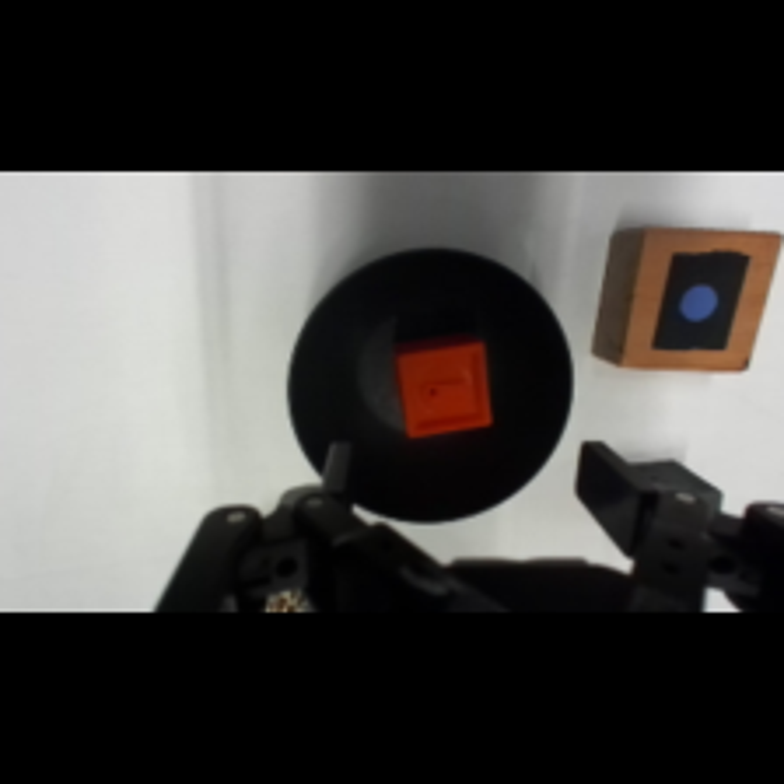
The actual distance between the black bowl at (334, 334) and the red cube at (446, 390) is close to 8.2 centimetres.
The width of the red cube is 5.7 centimetres.
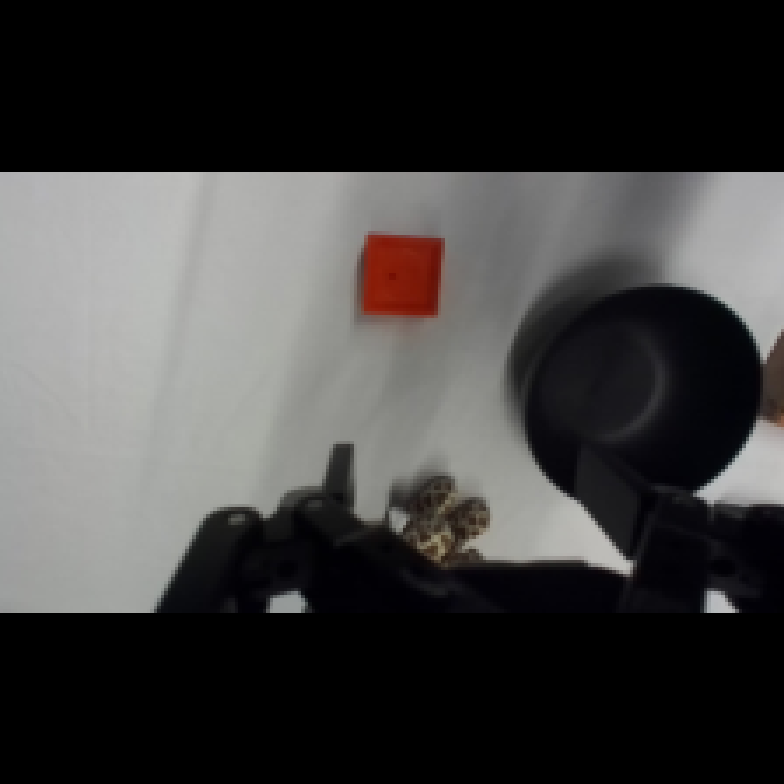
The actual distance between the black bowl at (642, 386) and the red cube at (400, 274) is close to 23.7 centimetres.
